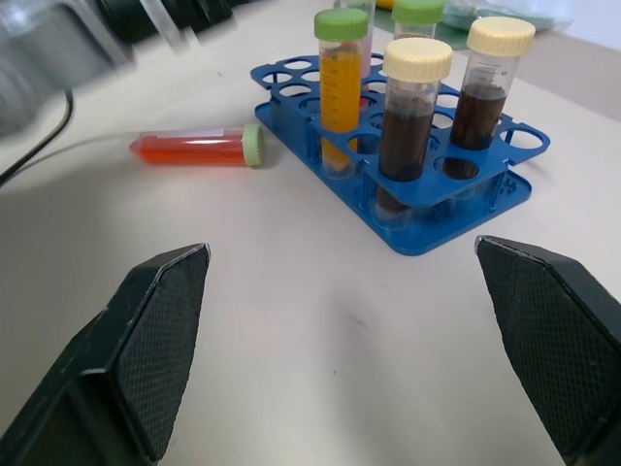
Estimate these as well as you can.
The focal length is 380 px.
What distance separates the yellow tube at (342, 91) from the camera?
Approx. 271 millimeters.
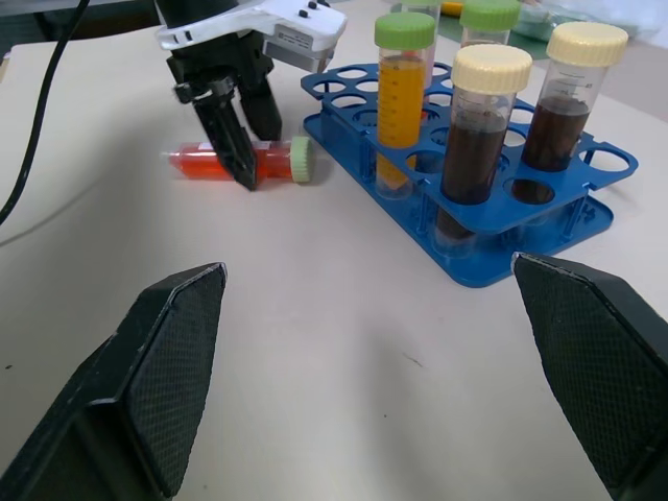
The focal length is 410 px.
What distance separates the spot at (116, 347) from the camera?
Approx. 62 millimeters.
